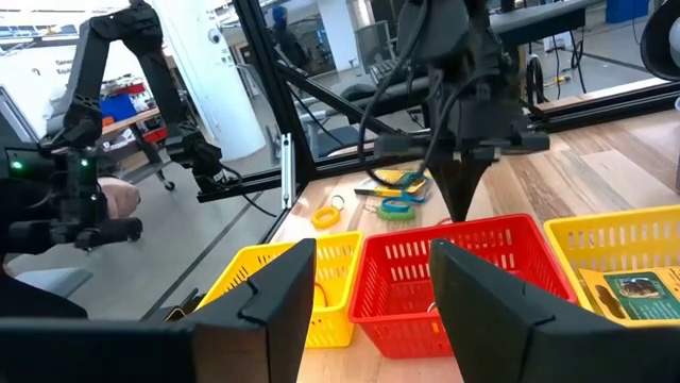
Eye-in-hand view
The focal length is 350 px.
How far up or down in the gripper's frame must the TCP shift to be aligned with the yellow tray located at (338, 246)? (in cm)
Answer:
Down 12.9 cm
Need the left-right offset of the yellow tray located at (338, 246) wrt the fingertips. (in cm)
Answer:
Left 1.3 cm
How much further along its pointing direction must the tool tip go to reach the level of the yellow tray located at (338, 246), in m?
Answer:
Approximately 0.232 m
